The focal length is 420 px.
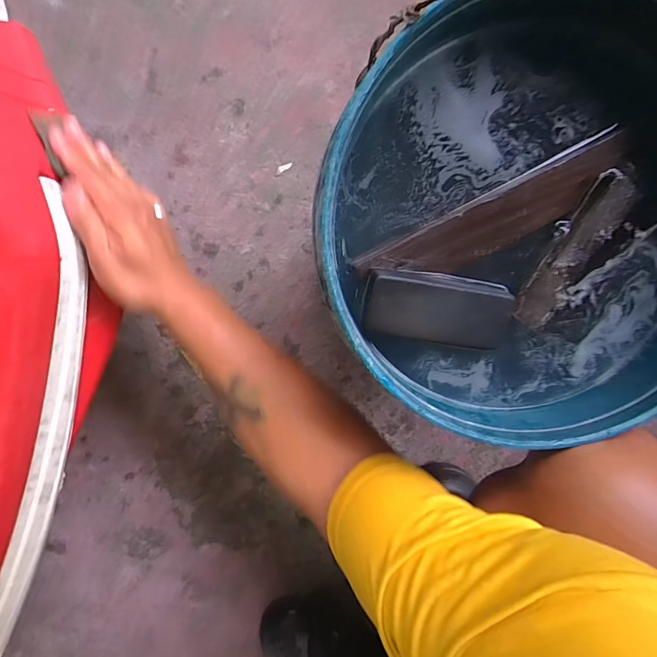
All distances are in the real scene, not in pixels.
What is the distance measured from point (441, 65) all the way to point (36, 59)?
1.132 ft

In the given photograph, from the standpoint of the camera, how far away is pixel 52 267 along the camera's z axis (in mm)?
333

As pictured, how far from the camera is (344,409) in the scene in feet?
1.267

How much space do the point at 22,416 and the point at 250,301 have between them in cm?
29.8

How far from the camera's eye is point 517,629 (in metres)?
0.197

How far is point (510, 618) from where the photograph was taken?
20.3cm

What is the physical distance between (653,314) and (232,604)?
69.4 centimetres

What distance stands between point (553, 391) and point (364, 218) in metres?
0.206

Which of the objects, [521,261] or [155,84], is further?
[155,84]

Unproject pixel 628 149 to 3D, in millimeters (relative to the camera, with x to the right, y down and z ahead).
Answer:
(234, -139, 323)

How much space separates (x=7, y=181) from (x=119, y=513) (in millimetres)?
509

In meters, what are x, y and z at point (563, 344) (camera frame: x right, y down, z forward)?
(0.188, 0.013, 0.332)

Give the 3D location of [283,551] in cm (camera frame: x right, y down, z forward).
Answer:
(-7.0, 34.8, 65.0)

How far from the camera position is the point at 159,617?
655 mm

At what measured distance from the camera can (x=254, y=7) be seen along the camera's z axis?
532 millimetres

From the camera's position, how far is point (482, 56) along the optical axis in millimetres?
301

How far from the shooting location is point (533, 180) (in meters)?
0.307

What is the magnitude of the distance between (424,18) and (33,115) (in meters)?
0.316

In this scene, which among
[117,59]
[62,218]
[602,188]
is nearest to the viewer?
[602,188]

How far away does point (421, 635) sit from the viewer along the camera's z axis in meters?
0.236

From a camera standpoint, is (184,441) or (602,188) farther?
(184,441)

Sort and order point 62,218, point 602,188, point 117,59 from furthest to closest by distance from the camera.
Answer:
1. point 117,59
2. point 62,218
3. point 602,188

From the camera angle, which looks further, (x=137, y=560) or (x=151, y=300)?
(x=137, y=560)
